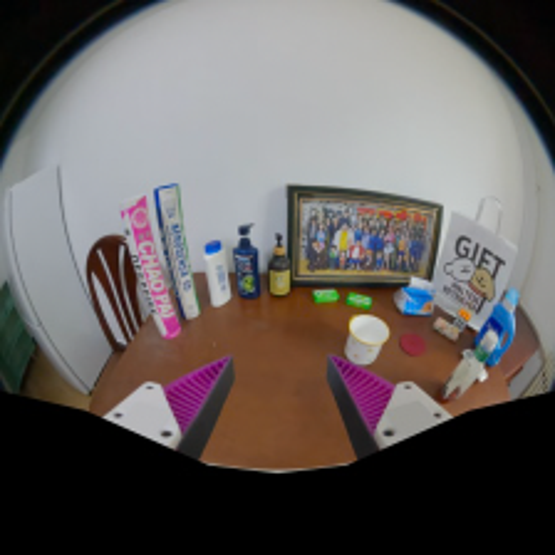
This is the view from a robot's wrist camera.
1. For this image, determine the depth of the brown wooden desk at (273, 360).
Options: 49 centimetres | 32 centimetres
49 centimetres
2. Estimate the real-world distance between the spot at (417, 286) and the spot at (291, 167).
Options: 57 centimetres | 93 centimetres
57 centimetres
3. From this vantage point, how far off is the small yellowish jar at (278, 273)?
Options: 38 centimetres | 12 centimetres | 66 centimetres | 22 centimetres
66 centimetres
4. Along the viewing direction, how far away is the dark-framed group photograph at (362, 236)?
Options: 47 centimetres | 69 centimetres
69 centimetres
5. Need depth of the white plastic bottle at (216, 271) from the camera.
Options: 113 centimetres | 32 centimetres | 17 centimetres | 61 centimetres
61 centimetres
